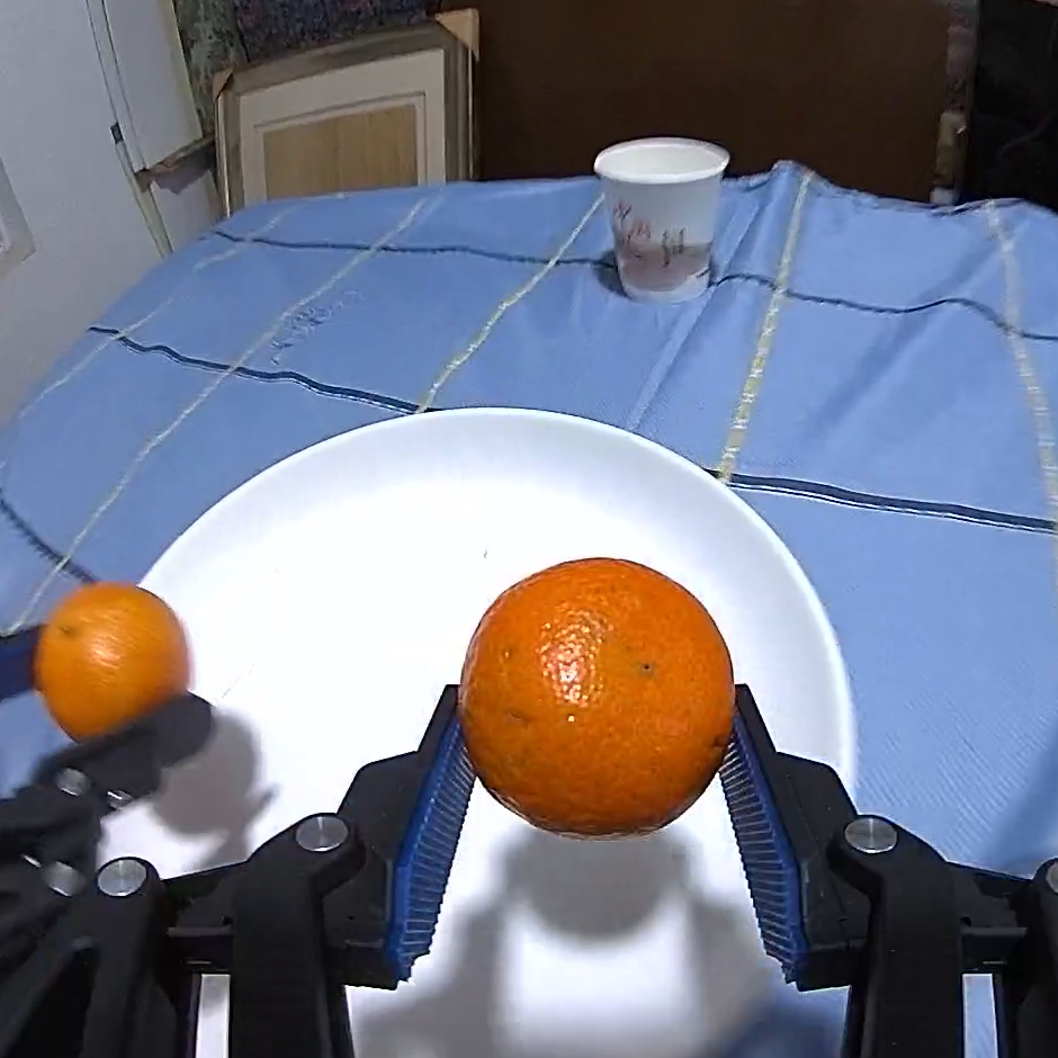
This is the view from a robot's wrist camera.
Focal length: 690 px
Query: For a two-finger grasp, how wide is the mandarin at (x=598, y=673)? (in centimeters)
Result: 4.3 cm
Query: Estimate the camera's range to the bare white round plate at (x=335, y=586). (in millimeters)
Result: 258 mm
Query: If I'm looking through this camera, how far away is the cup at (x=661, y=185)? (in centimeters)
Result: 33.2 cm
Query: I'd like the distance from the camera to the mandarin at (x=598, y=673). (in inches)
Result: 3.9 in
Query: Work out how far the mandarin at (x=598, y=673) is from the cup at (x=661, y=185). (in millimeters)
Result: 310 mm
